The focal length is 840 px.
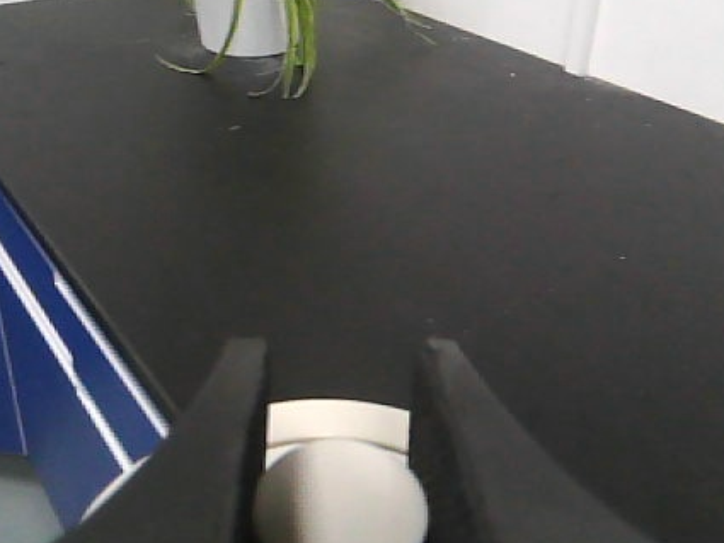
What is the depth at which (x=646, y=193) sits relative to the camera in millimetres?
838

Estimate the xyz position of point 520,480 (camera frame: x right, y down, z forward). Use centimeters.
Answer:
(1.5, 2.0, 8.4)

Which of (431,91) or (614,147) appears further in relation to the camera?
(431,91)

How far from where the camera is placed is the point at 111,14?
1291 mm

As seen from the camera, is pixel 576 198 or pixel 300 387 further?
pixel 576 198

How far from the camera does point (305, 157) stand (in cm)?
88.4

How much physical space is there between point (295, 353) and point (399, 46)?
0.703 m

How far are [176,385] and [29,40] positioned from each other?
2.649 ft

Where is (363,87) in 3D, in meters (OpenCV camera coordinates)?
(0.002, -0.235, 1.057)

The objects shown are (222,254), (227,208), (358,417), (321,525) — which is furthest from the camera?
(227,208)

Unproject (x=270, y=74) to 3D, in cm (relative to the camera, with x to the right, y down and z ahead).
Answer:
(-12.1, -26.0, 108.8)

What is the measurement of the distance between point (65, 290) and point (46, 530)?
2.796 ft

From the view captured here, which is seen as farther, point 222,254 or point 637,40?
point 637,40

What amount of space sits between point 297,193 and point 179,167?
0.437 ft

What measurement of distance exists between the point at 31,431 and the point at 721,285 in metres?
0.916

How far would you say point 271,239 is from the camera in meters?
0.743

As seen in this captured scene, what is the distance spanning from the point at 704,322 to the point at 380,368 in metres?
0.257

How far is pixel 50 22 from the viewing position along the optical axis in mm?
1254

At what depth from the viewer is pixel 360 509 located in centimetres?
9.8

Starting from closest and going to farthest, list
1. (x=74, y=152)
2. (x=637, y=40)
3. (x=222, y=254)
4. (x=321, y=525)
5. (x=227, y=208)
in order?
(x=321, y=525) < (x=222, y=254) < (x=227, y=208) < (x=74, y=152) < (x=637, y=40)

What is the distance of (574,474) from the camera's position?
529mm

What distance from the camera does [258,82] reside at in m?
1.064

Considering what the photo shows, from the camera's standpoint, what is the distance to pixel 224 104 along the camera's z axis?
99.7cm
